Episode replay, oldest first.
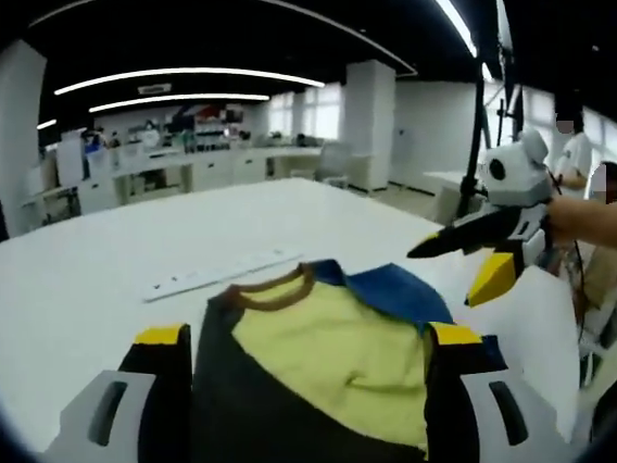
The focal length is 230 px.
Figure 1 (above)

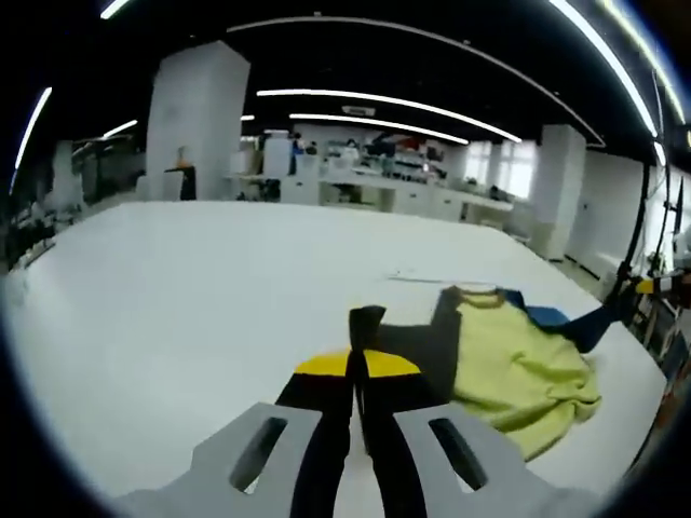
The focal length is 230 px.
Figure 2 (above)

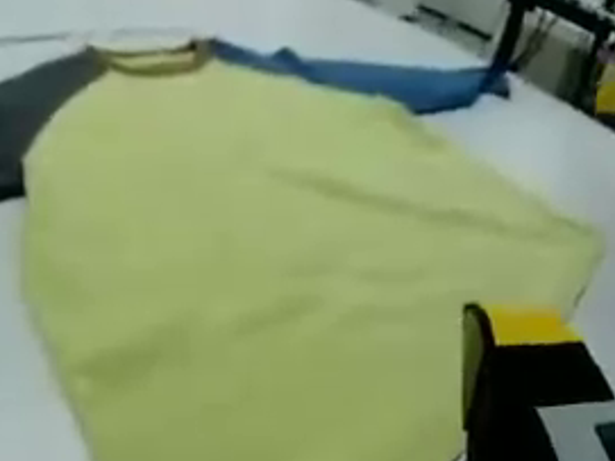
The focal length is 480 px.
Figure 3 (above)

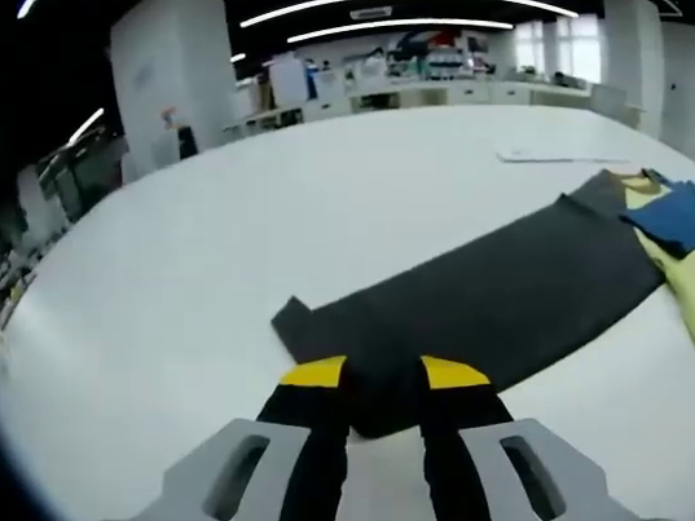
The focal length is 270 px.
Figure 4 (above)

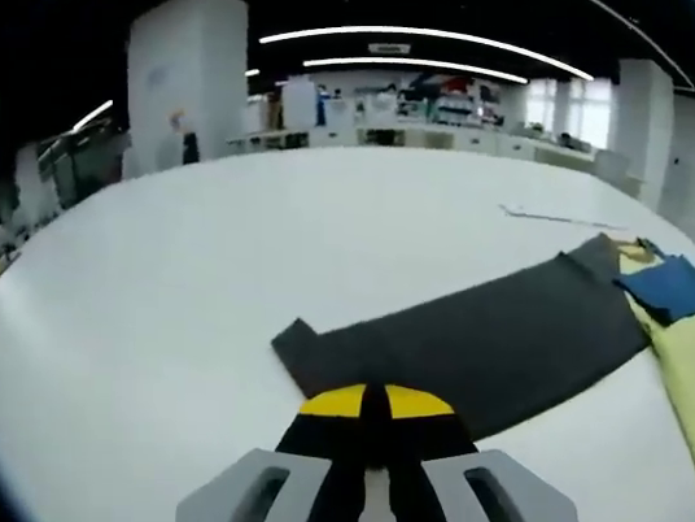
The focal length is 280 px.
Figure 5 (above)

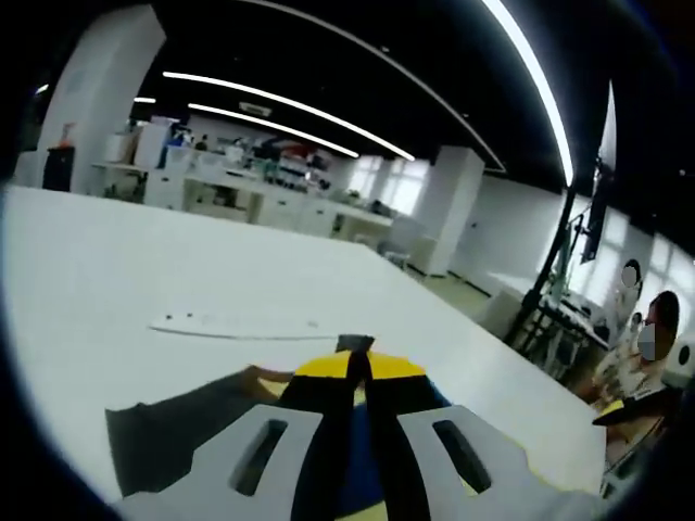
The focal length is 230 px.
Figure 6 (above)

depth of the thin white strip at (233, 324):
28.2 centimetres
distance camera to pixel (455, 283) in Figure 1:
34.7 centimetres
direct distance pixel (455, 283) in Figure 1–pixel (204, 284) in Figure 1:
42.4 centimetres
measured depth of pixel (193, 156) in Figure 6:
153.8 centimetres
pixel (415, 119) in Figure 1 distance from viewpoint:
410.7 centimetres
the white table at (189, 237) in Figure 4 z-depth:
31.9 centimetres
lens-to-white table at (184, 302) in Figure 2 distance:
30.0 centimetres
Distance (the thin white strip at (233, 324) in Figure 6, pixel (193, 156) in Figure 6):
204.2 centimetres
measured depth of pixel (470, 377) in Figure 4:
8.6 centimetres
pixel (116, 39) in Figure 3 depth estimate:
44.7 centimetres
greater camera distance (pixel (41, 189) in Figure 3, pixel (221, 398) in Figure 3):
pixel (41, 189) in Figure 3
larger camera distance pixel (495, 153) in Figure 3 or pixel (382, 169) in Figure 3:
pixel (495, 153) in Figure 3
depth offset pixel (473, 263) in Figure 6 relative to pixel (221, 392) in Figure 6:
425.9 centimetres
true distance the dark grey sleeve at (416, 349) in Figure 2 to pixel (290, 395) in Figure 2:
24.7 centimetres
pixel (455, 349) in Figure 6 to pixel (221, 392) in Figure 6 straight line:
42.4 centimetres
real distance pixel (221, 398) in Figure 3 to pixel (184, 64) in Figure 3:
32.7 centimetres
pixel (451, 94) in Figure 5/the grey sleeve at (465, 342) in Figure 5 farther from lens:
pixel (451, 94) in Figure 5
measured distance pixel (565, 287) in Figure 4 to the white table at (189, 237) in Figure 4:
39.7 centimetres
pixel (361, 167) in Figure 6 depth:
566.5 centimetres
